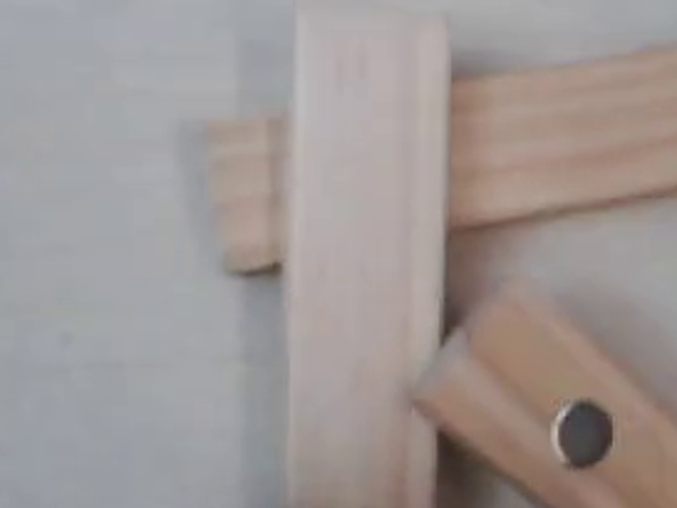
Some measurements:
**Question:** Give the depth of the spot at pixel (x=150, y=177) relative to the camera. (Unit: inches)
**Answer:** roughly 6 inches

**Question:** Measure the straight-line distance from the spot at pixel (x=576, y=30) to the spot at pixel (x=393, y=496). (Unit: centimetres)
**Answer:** roughly 7 centimetres

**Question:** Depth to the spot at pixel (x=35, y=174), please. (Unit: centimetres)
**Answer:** roughly 14 centimetres

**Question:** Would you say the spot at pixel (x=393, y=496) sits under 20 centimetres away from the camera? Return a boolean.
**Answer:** true

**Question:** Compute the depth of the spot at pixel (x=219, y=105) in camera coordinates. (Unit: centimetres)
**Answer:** roughly 15 centimetres

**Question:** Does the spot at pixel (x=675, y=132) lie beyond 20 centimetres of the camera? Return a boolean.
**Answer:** false

